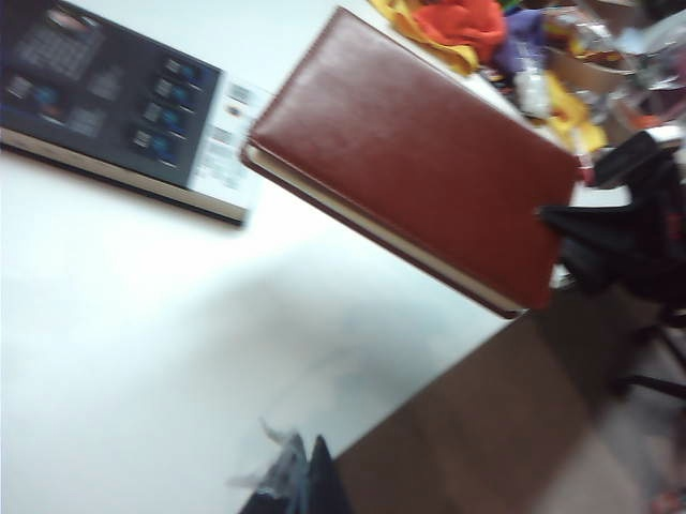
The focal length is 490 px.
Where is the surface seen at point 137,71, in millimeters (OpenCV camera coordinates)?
(-194, -169, 442)

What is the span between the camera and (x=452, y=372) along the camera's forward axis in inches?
57.86

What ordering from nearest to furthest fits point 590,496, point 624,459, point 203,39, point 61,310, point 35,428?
point 35,428
point 61,310
point 203,39
point 590,496
point 624,459

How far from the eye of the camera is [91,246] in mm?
356

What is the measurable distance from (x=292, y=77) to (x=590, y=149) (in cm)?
73.6

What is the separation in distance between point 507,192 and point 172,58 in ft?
1.135

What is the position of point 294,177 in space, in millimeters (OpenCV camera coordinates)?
(-37, -51, 307)

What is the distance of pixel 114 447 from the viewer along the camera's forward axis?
0.961 feet

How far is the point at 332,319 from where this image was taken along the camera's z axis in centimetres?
41.9

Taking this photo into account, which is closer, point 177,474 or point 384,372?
point 177,474

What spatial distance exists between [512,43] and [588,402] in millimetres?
1286

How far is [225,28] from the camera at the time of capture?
58.8 centimetres

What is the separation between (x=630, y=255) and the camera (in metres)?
0.337

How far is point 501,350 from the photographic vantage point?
5.316 feet

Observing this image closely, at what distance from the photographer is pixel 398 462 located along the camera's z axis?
1219 millimetres

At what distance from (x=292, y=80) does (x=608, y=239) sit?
24.2cm

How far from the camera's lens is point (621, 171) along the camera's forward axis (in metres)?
0.398

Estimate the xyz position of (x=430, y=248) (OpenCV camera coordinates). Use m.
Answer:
(0.050, -0.006, 0.311)

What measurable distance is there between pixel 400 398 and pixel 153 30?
1.499 feet

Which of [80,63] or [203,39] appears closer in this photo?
[80,63]

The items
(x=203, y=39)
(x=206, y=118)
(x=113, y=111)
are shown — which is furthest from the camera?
(x=203, y=39)

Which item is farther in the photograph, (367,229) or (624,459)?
(624,459)

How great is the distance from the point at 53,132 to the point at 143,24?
0.719 feet
